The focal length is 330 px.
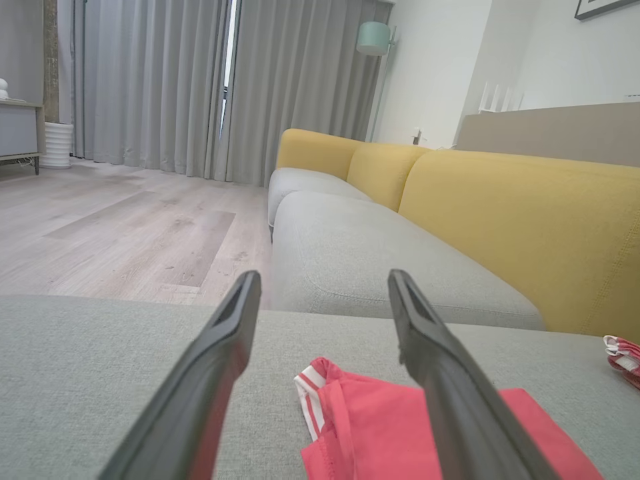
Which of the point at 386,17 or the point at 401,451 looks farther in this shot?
the point at 386,17

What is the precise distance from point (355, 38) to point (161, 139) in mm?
2216

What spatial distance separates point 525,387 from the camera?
0.334m

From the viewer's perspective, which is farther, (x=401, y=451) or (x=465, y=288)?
(x=465, y=288)

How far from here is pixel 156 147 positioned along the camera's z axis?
10.971 ft

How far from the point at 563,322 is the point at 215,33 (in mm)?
3603

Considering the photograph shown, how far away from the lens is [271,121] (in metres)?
3.447

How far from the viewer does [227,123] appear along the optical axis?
133.28 inches

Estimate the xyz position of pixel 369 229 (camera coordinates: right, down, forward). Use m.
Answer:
(0.146, -0.030, 0.971)

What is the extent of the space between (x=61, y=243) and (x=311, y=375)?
4.989ft

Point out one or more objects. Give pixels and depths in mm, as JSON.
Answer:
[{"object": "yellow backrest", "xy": [562, 227], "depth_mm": 753}]

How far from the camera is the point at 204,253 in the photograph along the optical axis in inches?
60.25

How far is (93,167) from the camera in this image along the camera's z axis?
9.555ft

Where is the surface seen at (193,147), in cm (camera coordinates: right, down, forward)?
(-130.0, -95.2, 338.1)

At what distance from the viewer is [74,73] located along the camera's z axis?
3.044 metres

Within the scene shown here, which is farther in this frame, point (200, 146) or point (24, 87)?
point (200, 146)

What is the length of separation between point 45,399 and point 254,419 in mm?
152

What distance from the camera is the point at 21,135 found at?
2095mm
